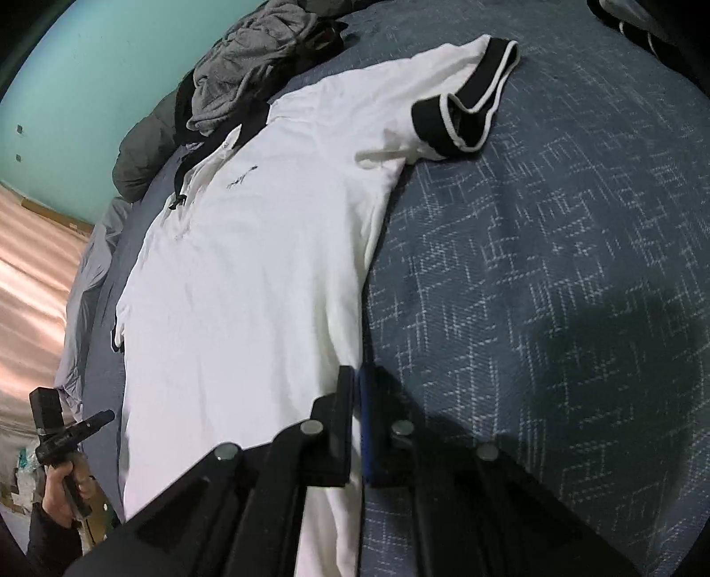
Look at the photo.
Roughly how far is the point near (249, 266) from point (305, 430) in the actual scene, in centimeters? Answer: 12.7
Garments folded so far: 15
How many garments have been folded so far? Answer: 15 garments have been folded so far.
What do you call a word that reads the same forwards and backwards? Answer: A palindrome.
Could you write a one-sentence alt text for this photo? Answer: A gripper's dark jaws reach over a garment laid out on a patterned bed-like surface, with a hand holding a dark device at the left.
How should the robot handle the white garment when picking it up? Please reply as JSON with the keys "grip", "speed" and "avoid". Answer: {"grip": "gentle pinch on a fold or edge", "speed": "slow", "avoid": "pulling hard or snagging the fabric"}
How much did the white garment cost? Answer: Can't tell from the photo.
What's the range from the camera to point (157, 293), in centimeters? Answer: 28.1
